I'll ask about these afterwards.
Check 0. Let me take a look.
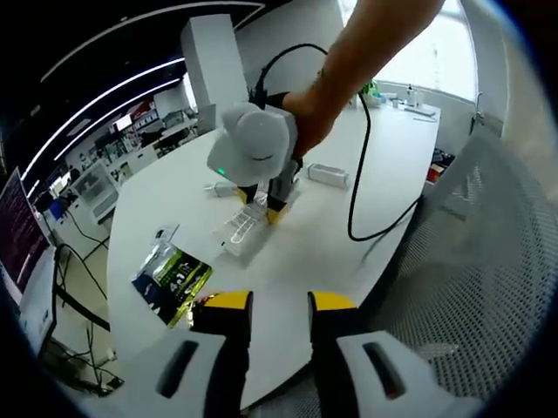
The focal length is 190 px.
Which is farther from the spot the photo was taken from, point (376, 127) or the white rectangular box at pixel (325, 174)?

Point (376, 127).

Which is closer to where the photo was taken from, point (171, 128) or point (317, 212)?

Point (317, 212).

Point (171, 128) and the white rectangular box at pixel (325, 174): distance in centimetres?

298.9 centimeters.

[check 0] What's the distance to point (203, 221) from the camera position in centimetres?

34.1 centimeters.

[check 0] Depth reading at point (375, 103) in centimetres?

93.5 centimeters.

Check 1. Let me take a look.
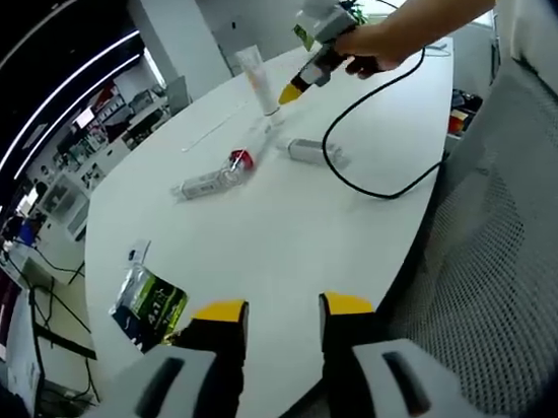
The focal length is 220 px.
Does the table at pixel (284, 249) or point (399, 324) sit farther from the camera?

The table at pixel (284, 249).

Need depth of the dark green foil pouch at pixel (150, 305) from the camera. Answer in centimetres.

24.5 centimeters.

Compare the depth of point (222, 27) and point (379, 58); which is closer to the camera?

Point (379, 58).

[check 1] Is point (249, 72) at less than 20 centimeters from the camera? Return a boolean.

False

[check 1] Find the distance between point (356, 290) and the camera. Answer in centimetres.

18.8 centimeters.

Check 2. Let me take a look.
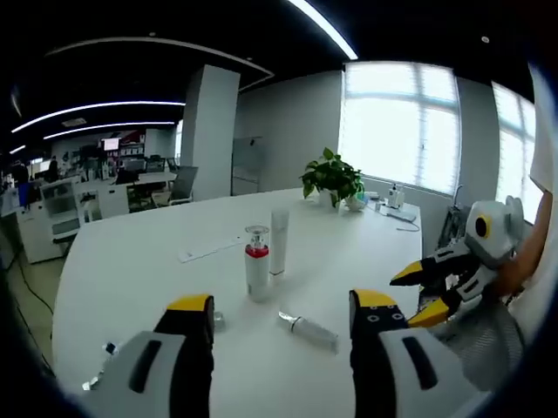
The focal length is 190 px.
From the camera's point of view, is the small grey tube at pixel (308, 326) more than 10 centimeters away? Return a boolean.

True

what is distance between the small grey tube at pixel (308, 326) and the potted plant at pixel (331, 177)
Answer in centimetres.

84.5 centimeters.

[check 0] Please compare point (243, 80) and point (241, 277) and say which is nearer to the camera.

Point (241, 277).

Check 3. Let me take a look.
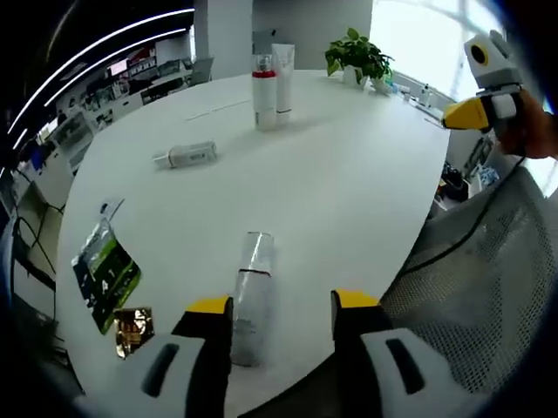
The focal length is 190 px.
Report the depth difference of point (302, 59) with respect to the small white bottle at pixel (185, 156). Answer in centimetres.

196.0 centimeters.

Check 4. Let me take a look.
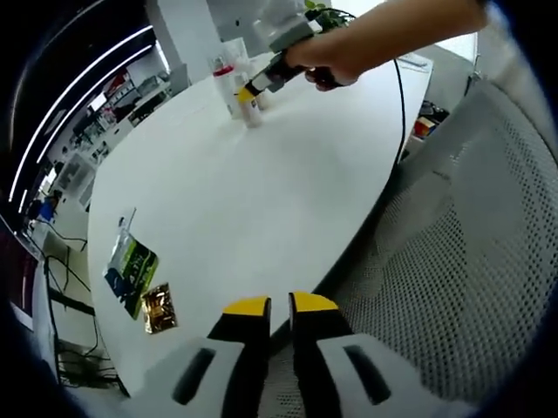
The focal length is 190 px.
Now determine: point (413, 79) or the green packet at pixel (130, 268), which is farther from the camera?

Point (413, 79).

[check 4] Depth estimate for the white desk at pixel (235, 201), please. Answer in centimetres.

24.7 centimeters.

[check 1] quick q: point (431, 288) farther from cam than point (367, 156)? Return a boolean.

False

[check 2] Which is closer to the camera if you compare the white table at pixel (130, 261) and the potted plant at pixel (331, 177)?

The white table.

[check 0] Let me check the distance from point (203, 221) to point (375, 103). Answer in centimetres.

120.0 centimeters.

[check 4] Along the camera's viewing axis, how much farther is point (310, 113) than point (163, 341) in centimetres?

18.6 centimeters.

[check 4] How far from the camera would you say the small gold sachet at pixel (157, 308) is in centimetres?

17.6 centimeters.

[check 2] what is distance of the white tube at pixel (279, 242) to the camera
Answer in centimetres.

38.6 centimeters.

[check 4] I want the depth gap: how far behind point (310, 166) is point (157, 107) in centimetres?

154.3 centimeters.

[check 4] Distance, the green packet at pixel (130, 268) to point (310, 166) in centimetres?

33.3 centimeters.

